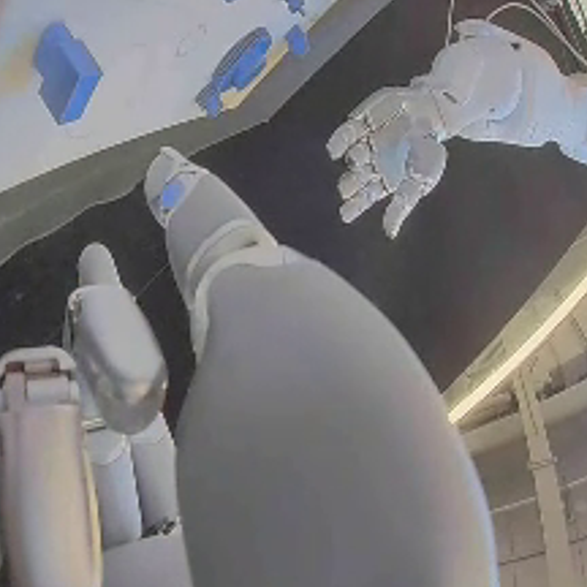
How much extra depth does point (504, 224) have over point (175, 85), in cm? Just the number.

98.7

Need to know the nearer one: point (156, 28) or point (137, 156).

point (156, 28)

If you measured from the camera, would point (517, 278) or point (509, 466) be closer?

point (517, 278)

